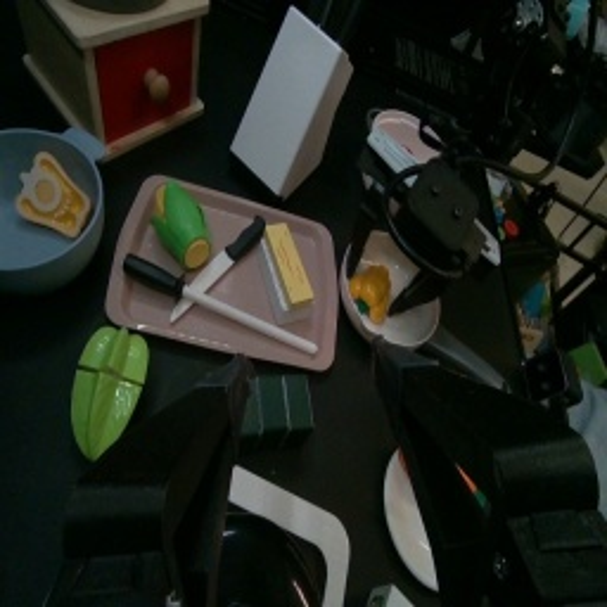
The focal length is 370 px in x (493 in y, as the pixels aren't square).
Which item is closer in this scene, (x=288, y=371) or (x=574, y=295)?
(x=288, y=371)

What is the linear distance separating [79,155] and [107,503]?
347 mm

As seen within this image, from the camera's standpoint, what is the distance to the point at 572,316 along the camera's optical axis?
1.609 m

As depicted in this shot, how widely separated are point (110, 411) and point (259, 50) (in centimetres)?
49.7

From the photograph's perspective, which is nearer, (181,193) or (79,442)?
(79,442)

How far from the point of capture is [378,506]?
330 millimetres

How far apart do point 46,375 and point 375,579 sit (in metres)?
0.295

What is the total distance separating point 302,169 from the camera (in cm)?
45.6

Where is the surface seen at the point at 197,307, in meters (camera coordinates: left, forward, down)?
(0.102, 0.357, 0.000)

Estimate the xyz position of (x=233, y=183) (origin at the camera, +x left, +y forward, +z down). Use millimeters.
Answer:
(86, 450, -112)

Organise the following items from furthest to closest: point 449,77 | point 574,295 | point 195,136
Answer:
point 574,295, point 449,77, point 195,136

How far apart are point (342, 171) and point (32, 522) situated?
17.30 inches

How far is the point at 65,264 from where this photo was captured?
29.6cm

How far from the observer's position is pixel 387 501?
320 millimetres

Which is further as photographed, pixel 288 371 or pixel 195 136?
pixel 195 136

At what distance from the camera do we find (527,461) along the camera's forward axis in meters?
0.072

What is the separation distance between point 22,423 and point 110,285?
105mm

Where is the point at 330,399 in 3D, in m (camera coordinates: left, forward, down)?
(-0.025, 0.361, 0.068)

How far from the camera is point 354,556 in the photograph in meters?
0.306

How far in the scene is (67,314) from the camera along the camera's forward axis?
32.3cm

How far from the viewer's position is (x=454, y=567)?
9.9 centimetres

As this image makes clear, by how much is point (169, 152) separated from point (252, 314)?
194mm

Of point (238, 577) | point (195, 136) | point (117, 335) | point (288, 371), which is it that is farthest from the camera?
point (195, 136)
